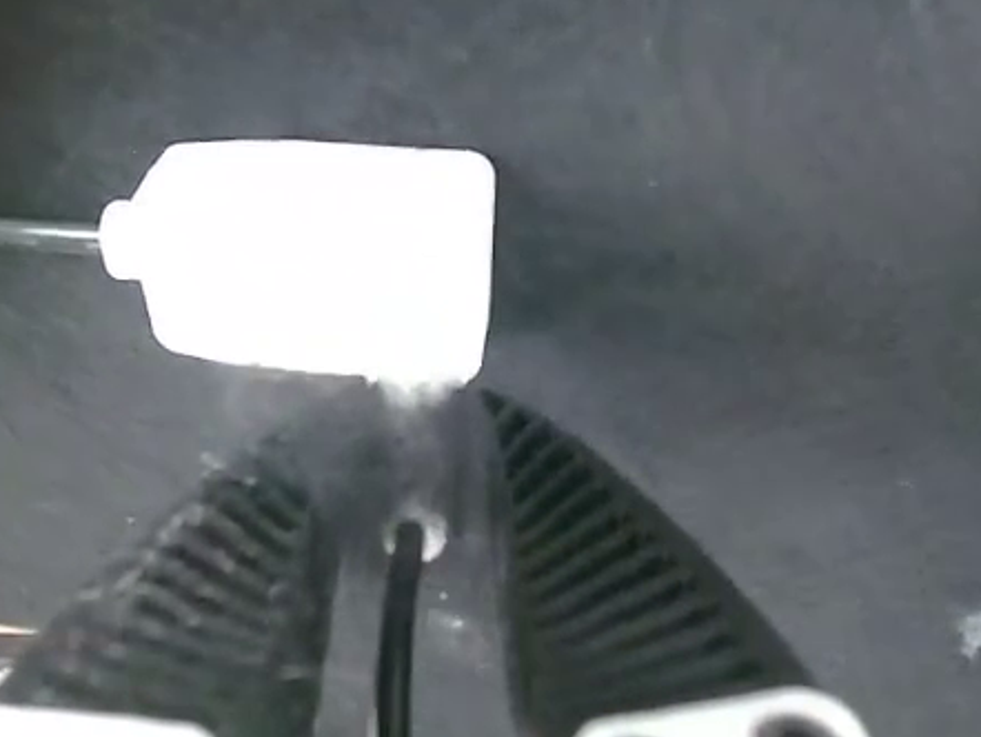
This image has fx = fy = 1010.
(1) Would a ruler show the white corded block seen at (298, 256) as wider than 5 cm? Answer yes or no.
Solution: No.
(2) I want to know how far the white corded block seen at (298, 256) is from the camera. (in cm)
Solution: The white corded block seen at (298, 256) sits about 13.1 cm away.
